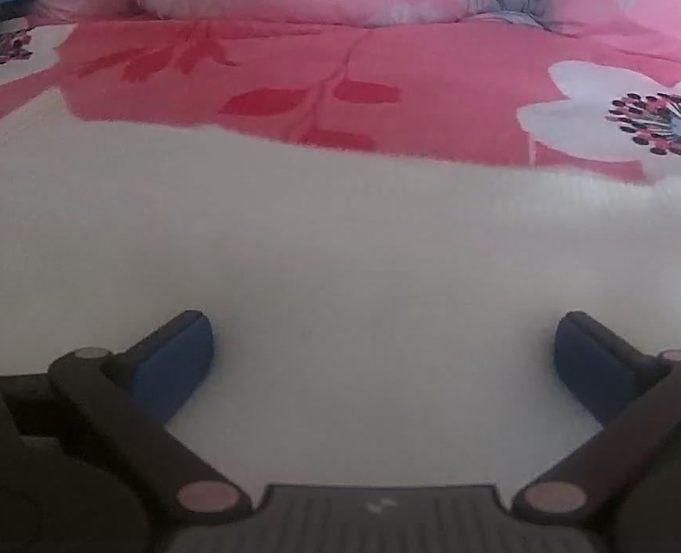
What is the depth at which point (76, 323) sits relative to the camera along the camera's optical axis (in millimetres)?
142

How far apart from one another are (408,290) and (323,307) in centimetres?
2.2

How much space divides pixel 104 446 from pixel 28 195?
148 millimetres

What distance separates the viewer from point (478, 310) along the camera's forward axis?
14.5 cm

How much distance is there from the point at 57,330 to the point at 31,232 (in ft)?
0.158

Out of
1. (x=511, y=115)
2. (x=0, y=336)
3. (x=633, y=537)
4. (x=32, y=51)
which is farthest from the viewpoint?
(x=32, y=51)

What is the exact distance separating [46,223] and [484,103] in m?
0.302

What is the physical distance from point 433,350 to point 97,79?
1.273 ft

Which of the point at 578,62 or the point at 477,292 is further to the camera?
the point at 578,62

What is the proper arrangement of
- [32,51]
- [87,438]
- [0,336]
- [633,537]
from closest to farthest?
[633,537], [87,438], [0,336], [32,51]

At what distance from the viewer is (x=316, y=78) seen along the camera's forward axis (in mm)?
412

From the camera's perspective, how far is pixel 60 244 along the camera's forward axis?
0.165 m

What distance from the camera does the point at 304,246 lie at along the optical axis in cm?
16.4

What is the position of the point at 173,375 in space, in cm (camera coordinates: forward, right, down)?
(11.1, -3.2, 2.0)

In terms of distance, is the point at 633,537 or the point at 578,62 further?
the point at 578,62

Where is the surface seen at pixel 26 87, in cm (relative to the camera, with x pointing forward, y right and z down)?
(39.7, -24.8, -13.8)

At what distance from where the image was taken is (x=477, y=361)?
133 millimetres

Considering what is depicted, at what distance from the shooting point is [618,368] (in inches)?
3.87

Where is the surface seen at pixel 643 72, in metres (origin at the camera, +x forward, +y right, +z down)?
(0.435, 0.259, -0.168)

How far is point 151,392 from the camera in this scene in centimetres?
10.2

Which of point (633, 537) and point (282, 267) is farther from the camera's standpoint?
point (282, 267)

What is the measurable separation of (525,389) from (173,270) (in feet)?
0.313

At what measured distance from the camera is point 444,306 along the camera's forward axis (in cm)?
14.6
